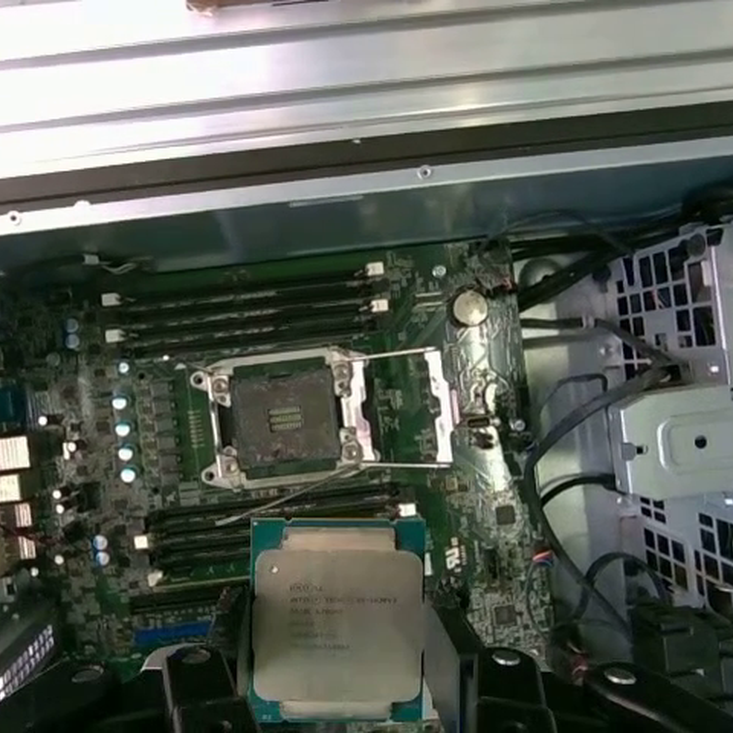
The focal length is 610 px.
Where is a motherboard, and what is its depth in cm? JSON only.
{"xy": [200, 403], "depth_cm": 35.0}
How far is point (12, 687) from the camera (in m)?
0.285
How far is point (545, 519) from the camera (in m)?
0.348
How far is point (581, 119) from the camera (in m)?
0.203
